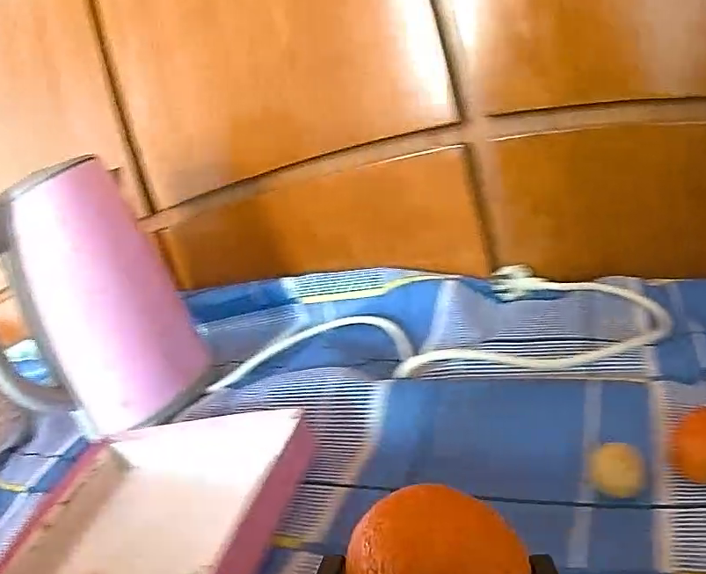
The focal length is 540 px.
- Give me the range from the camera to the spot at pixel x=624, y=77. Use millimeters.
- 390 millimeters
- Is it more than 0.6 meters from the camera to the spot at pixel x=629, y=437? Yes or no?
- No
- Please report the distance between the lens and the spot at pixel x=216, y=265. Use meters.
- 0.622 meters
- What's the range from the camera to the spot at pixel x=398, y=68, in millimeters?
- 464 millimeters
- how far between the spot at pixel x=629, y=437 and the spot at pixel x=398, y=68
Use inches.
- 14.4 inches
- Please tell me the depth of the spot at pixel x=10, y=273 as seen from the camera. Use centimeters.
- 39.0 centimeters
